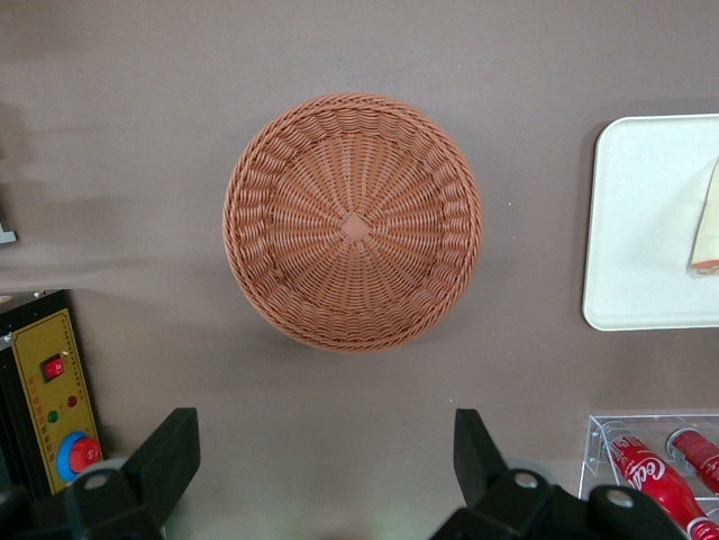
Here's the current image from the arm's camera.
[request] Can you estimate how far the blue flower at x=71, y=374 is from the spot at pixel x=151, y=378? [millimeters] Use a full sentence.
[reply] I'd need a view that shows the blue flower, and this one doesn't.
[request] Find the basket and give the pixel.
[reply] x=352, y=221
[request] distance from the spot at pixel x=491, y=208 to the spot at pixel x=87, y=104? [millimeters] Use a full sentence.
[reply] From the spot at pixel x=491, y=208 to the spot at pixel x=87, y=104 it is 504 mm.
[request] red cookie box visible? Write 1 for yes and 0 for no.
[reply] 0
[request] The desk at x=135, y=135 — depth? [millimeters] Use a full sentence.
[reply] Relative to the camera, the desk at x=135, y=135 sits at a depth of 523 mm.
